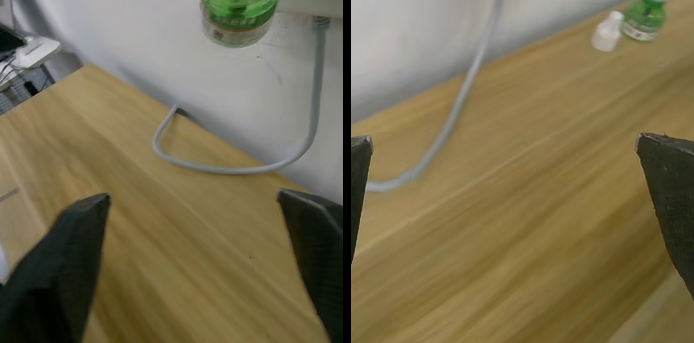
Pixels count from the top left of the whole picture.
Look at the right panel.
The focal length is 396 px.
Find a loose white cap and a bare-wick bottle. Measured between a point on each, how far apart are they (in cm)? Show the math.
Loose white cap: pixel (608, 31), depth ~ 40.3 cm
Bare-wick bottle: pixel (646, 17), depth ~ 41.9 cm
Offset in the image plane ~ 5.1 cm
Depth offset = 41.9 - 40.3 = 1.6 cm
Distance = sqrt(offset in the image plane**2 + depth offset**2) = sqrt(5.1**2 + 1.6**2) = 5.3 cm
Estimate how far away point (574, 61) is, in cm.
39.2
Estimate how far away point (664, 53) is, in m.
0.409
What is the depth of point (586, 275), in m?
0.259
